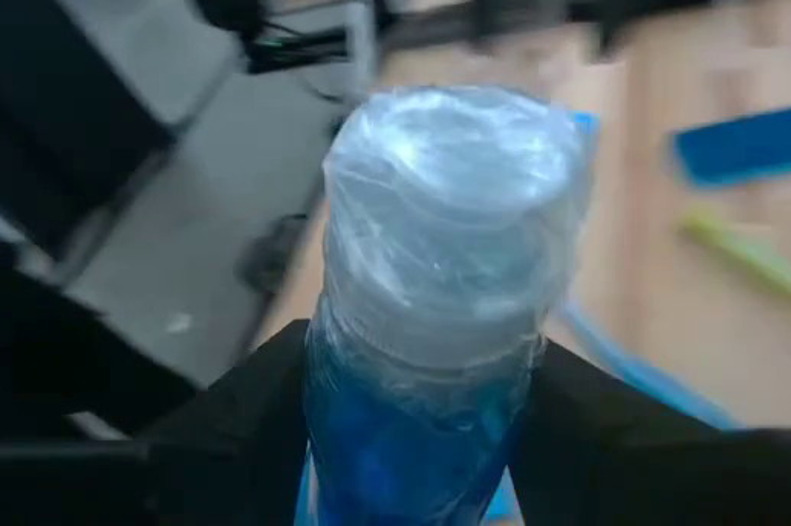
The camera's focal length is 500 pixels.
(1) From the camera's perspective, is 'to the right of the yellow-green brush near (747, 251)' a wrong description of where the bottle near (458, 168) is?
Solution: yes
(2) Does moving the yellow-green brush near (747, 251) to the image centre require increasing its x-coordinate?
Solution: no
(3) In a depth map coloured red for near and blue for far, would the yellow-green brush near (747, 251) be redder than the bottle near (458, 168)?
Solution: no
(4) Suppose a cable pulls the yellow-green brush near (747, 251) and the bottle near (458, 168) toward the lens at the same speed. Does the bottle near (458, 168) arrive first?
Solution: yes
